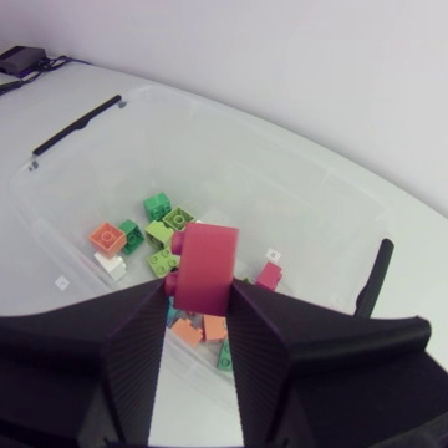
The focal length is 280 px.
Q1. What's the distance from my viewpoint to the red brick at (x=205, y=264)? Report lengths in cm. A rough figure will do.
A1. Roughly 9cm from the viewpoint.

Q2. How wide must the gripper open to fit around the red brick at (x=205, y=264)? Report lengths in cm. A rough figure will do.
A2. Maybe 2cm.

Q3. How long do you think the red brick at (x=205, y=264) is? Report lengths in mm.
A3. I make the red brick at (x=205, y=264) about 31mm.

